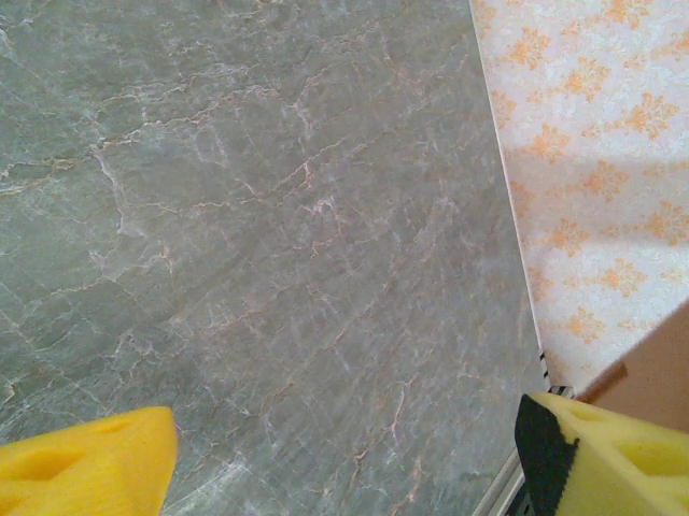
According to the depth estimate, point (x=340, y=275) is 12.7 inches from the camera.
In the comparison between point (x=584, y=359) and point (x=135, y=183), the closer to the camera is point (x=135, y=183).
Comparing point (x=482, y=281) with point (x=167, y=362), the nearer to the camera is point (x=167, y=362).
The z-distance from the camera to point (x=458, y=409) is 16.7 inches.
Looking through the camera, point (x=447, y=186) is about 18.0 inches away.
